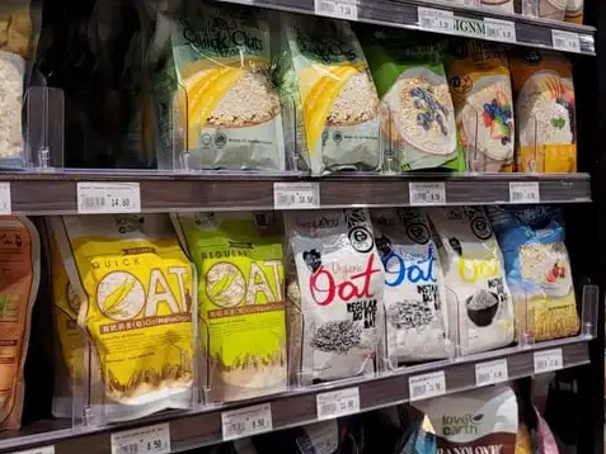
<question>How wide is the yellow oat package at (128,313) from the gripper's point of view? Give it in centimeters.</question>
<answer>15.1cm</answer>
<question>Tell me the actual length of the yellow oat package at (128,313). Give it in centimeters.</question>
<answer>22.2cm</answer>
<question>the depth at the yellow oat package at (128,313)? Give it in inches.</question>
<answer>46.8in</answer>
